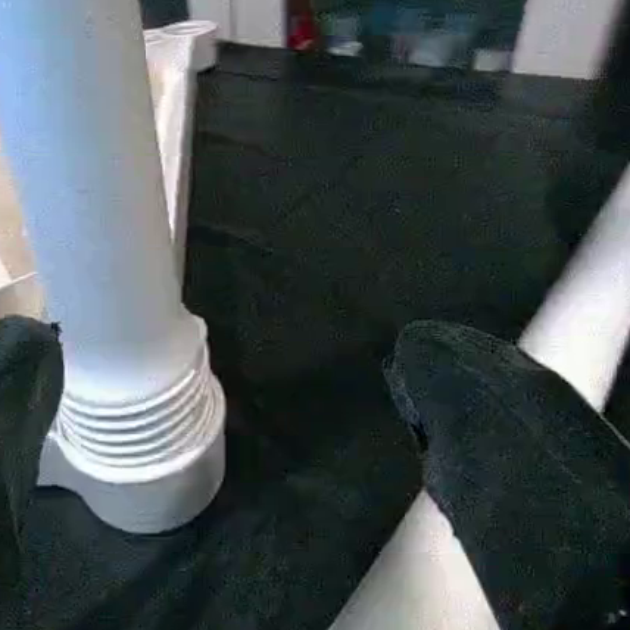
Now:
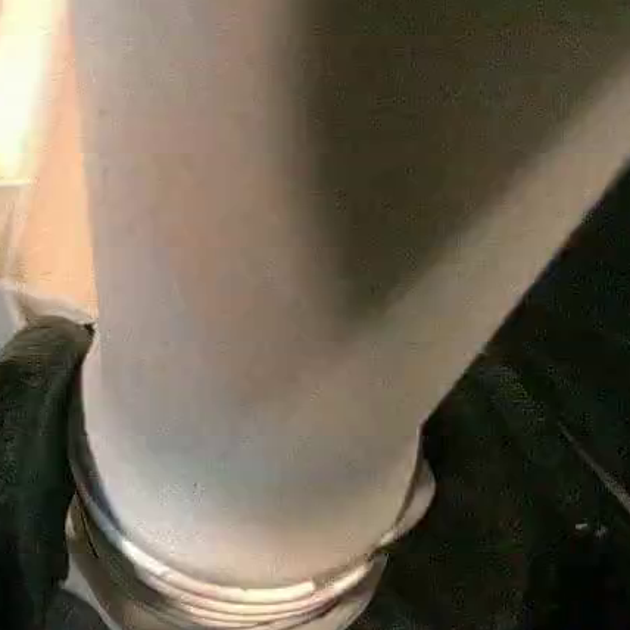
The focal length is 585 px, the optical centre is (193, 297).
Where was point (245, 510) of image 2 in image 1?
[131, 321]
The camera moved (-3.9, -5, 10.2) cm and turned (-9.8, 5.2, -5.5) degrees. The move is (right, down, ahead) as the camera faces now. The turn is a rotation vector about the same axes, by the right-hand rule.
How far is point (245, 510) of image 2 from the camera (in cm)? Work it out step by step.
Match in image 1: (131, 321)
Lens distortion: small
Corrected for the turn = (131, 321) rotated by (9.8, -5.2, 5.5) degrees = (79, 211)
Parallax in y = 211 - 510 = -299 px
Pixels from centre = 211 - 297 = -86 px
Depth = (focal length × move down - pixels from centre × move ahead) / parallax = (585 × (-5) - (-86) × 10.2) / (-299) = (-2925 - (-877.2)) / (-299) = -2047.8 / (-299) = 6.8 cm
